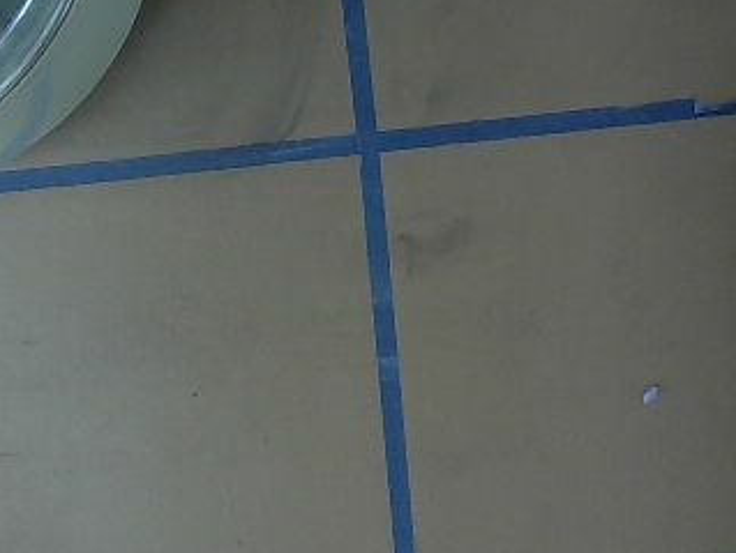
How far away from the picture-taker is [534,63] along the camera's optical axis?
49.6 centimetres

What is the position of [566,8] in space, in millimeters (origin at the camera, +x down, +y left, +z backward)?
(-125, -92, -493)

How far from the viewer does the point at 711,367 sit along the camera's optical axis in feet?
1.721

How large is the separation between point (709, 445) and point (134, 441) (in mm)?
273

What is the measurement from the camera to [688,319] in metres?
0.520

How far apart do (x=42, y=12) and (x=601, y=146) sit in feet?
0.884

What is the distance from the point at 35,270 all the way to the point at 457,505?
0.229m

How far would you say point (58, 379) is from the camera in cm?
49.9

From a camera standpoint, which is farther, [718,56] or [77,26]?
[718,56]

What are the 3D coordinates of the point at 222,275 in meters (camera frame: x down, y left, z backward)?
(-0.001, 0.068, -0.498)

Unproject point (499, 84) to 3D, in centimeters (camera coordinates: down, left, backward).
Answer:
(-9.0, -6.1, -49.6)

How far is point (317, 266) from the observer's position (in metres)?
0.501

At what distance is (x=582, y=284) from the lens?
513mm

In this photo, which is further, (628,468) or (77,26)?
(628,468)

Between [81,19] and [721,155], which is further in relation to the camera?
[721,155]

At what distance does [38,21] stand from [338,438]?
0.251m

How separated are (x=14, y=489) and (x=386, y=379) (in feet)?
0.603

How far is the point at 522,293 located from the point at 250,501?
162 millimetres

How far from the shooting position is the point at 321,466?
51.6 centimetres

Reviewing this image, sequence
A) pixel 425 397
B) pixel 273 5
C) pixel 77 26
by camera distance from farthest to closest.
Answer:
pixel 425 397, pixel 273 5, pixel 77 26

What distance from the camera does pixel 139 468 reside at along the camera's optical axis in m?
0.508

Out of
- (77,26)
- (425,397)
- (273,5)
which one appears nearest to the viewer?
(77,26)

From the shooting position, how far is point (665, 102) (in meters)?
0.504
